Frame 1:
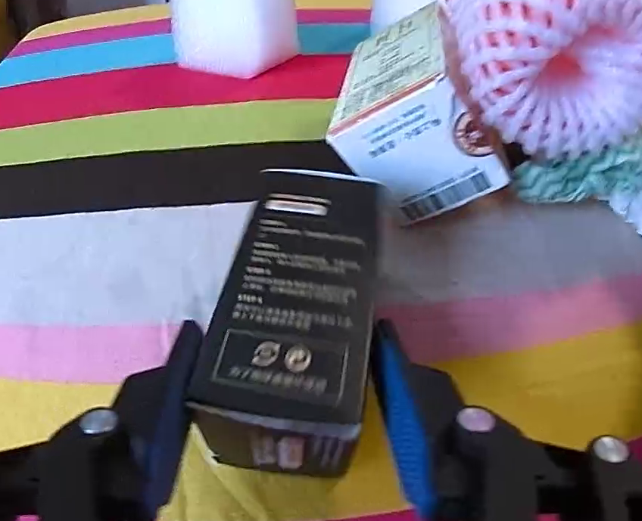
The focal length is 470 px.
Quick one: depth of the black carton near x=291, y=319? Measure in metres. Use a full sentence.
The black carton near x=291, y=319 appears at a camera distance of 0.11 meters.
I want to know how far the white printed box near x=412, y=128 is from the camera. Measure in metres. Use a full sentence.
Along the camera's viewing axis, the white printed box near x=412, y=128 is 0.15 meters out.
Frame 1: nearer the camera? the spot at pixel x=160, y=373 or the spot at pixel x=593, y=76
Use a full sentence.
Of the spot at pixel x=160, y=373 and the spot at pixel x=593, y=76, the lower depth value goes to the spot at pixel x=160, y=373.
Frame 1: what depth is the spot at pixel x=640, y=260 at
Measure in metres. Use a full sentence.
Relative to the camera, the spot at pixel x=640, y=260 sits at a depth of 0.18 meters.
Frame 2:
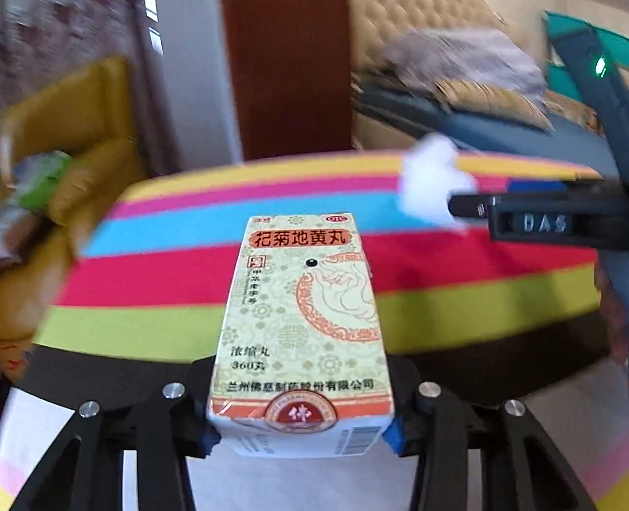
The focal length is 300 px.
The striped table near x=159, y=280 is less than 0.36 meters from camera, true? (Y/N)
Y
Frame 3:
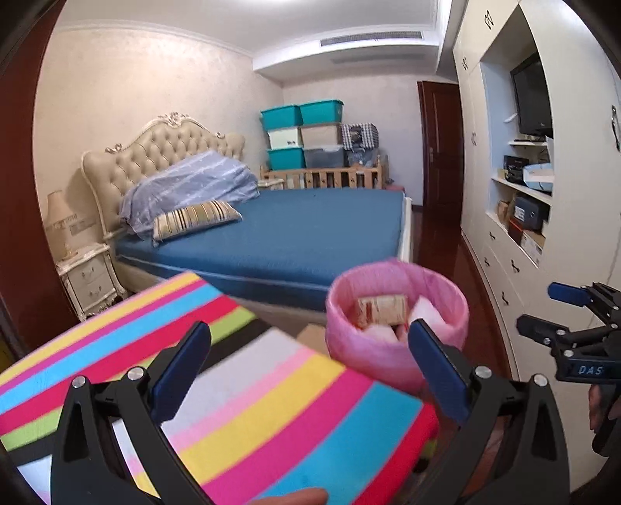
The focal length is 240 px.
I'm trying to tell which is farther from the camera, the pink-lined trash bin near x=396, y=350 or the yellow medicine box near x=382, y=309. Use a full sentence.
Depth comparison of the pink-lined trash bin near x=396, y=350 and the yellow medicine box near x=382, y=309: the farther is the yellow medicine box.
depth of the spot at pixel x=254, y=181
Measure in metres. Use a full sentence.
Along the camera's viewing axis, the spot at pixel x=254, y=181 is 2.21 meters out.
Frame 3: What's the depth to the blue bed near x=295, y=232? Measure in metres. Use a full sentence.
The depth of the blue bed near x=295, y=232 is 1.10 meters.
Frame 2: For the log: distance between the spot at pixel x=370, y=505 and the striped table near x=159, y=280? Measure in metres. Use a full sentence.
Measured point to point, the spot at pixel x=370, y=505 and the striped table near x=159, y=280 are 0.20 meters apart.
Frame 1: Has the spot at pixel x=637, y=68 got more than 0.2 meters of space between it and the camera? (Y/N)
N
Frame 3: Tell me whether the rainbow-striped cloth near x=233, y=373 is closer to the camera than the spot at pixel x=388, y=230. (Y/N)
Y
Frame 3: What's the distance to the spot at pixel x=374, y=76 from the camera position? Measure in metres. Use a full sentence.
In camera coordinates, the spot at pixel x=374, y=76 has a depth of 2.90 meters.
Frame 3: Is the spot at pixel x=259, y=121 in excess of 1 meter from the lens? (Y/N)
Y
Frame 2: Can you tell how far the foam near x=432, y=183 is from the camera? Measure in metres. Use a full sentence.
From where the picture was taken, the foam near x=432, y=183 is about 0.21 meters away.
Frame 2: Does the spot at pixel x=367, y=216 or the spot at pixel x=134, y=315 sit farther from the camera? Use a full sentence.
Of the spot at pixel x=367, y=216 and the spot at pixel x=134, y=315, the more distant from the viewpoint is the spot at pixel x=367, y=216.
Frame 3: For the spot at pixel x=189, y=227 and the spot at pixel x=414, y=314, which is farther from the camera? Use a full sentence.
Of the spot at pixel x=189, y=227 and the spot at pixel x=414, y=314, the one sitting further away is the spot at pixel x=189, y=227.
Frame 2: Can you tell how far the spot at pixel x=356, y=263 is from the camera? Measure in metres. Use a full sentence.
Looking through the camera, the spot at pixel x=356, y=263 is about 0.11 meters away.
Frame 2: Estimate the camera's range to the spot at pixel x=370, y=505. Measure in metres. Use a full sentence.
The spot at pixel x=370, y=505 appears at a camera distance of 0.09 meters.
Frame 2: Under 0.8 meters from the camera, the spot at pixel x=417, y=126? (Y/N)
N
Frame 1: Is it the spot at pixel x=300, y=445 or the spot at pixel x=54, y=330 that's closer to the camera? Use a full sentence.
Of the spot at pixel x=54, y=330 and the spot at pixel x=300, y=445, the one nearer the lens is the spot at pixel x=300, y=445.
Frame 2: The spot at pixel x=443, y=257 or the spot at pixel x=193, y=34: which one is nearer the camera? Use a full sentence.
Between the spot at pixel x=193, y=34 and the spot at pixel x=443, y=257, the nearer to the camera turns out to be the spot at pixel x=443, y=257.
